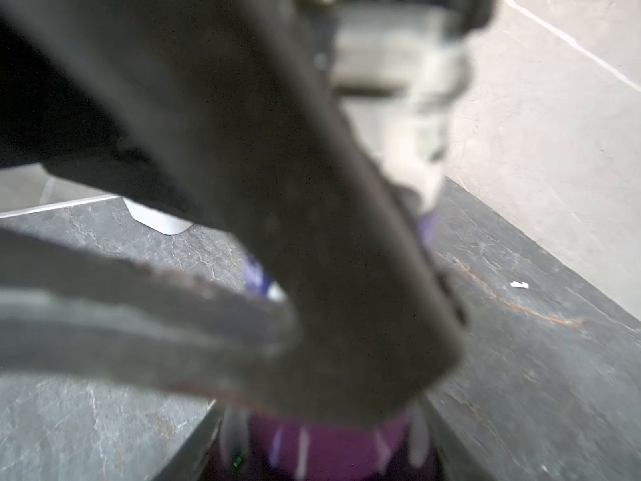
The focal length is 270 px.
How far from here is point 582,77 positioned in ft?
0.87

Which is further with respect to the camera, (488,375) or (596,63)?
(596,63)

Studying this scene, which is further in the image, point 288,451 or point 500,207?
point 500,207

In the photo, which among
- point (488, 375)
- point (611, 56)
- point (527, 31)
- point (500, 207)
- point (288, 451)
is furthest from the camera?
point (500, 207)

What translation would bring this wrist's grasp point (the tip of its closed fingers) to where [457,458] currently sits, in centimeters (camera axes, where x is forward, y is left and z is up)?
(-3.6, -2.8, 0.5)

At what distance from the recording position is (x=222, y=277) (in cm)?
25.9

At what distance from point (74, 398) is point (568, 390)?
1.170 ft

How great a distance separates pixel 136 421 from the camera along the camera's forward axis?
176mm

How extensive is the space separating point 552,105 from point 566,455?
30.9 centimetres

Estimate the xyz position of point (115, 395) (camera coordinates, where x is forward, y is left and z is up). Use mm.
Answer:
(187, 140, -98)

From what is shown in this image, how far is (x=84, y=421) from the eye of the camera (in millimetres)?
175

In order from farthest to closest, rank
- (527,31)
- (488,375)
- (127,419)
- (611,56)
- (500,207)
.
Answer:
(500,207) > (527,31) > (611,56) > (488,375) > (127,419)

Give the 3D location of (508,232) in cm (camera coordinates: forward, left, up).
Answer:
(32.6, -23.2, 0.9)

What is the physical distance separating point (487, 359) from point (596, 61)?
0.28 meters

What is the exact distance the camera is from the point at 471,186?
0.40m

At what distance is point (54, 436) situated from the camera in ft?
0.56

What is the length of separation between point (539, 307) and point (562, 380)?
6.6cm

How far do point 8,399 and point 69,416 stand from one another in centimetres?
4.5

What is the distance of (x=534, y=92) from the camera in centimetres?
30.4

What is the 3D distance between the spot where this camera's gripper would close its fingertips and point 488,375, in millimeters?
178

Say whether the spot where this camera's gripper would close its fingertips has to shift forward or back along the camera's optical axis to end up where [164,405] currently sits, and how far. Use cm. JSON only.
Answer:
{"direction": "forward", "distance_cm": 8.9}

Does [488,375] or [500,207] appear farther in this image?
[500,207]

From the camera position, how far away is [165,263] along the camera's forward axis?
0.27 meters

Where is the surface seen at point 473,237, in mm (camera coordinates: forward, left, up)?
(318, -183, 4)

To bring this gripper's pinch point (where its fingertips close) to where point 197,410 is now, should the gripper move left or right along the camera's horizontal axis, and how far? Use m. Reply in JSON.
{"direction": "left", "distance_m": 0.085}

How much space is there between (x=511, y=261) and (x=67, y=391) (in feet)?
1.33

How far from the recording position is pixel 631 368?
0.22m
